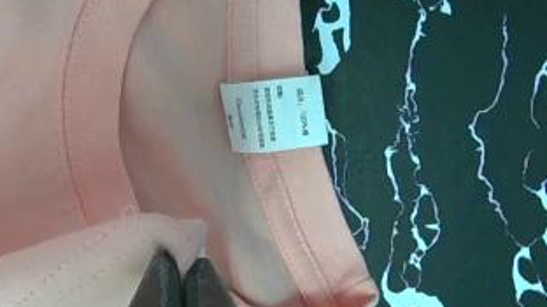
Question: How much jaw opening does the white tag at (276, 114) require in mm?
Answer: 34 mm

